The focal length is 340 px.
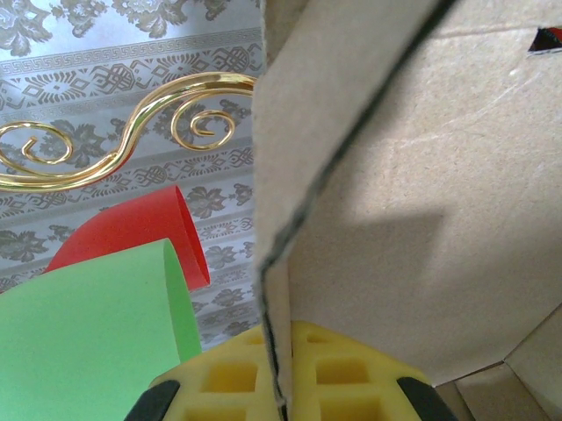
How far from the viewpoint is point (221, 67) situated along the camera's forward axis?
412mm

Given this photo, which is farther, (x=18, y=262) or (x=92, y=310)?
(x=18, y=262)

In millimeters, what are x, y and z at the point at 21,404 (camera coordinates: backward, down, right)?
(-109, 62, -84)

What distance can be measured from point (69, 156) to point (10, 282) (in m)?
0.26

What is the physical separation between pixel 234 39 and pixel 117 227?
27.1cm

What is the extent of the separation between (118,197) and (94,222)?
0.27 m

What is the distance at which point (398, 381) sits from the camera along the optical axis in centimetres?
6.2

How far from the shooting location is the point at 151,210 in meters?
0.23

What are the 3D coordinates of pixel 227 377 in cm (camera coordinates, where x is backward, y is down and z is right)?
(-7.2, 3.6, -1.2)

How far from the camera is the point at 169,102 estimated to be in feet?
0.55

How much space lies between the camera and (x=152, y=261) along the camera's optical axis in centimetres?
12.6

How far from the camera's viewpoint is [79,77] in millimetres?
370

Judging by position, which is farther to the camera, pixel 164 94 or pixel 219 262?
pixel 219 262

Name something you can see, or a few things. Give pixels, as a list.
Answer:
- paper box [421,202]
- gold scroll [131,141]

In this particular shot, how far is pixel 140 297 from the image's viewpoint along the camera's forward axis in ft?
0.39

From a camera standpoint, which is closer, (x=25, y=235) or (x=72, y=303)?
(x=72, y=303)

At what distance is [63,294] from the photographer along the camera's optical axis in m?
0.12

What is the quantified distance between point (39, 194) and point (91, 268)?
403 millimetres
